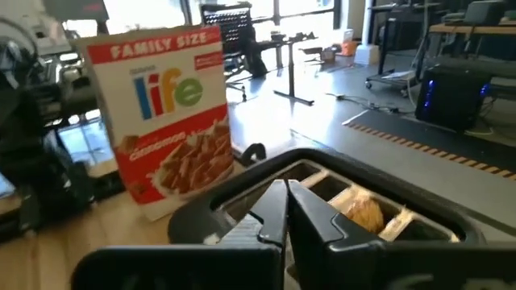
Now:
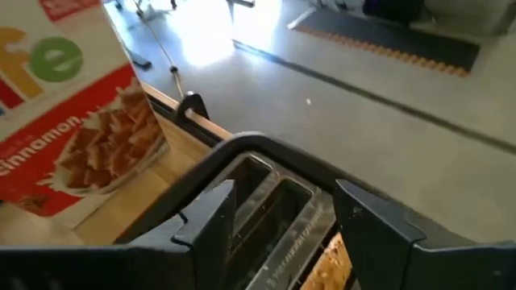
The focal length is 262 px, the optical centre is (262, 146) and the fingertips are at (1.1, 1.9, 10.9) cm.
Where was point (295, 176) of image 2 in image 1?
[337, 175]
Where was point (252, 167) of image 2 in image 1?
[305, 170]
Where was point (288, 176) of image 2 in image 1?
[331, 174]
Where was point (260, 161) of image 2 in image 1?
[310, 166]
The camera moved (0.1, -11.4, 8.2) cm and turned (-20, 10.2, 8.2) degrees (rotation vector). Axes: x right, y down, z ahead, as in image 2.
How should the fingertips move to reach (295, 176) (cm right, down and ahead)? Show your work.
In image 1: (337, 175)
Lens distortion: small
With the camera's turn undone = (337, 175) rotated by (20, -10.2, -8.2) degrees = (286, 75)
Disparity in y = 75 - 176 = -101 px
Pixels from centre = 75 - 146 = -71 px
Depth = (focal length × move down - pixels from centre × move ahead) / disparity = (262 × (-11.4) - (-71) × 8.2) / (-101) = (-2986.8 - (-582.2)) / (-101) = -2404.6 / (-101) = 23.8 cm
Right of the camera = (x - centre x) × depth / focal length = (295 - 262) × 23.8 / 262 = 3.0 cm
Down from the camera = (y - centre y) × depth / focal length = (176 - 146) × 23.8 / 262 = 2.7 cm
From the fingertips = (right, down, depth) - fingertips = (3.0, 2.7, 23.8) - (1.1, 1.9, 10.9) = (1.9, 0.8, 12.9) cm
Between the fingers? no
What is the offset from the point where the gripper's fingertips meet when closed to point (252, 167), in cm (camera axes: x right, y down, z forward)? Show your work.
In image 1: (305, 170)
Lens distortion: small
With the camera's turn undone = (305, 170) rotated by (20, -10.2, -8.2) degrees = (255, 74)
Disparity in y = 74 - 167 = -93 px
Pixels from centre = 74 - 146 = -72 px
Depth = (focal length × move down - pixels from centre × move ahead) / disparity = (262 × (-11.4) - (-72) × 8.2) / (-93) = (-2986.8 - (-590.4)) / (-93) = -2396.4 / (-93) = 25.8 cm
Right of the camera = (x - centre x) × depth / focal length = (252 - 262) × 25.8 / 262 = -1.0 cm
Down from the camera = (y - centre y) × depth / focal length = (167 - 146) × 25.8 / 262 = 2.1 cm
From the fingertips = (right, down, depth) - fingertips = (-1.0, 2.1, 25.8) - (1.1, 1.9, 10.9) = (-2.1, 0.2, 14.9) cm
Between the fingers? no
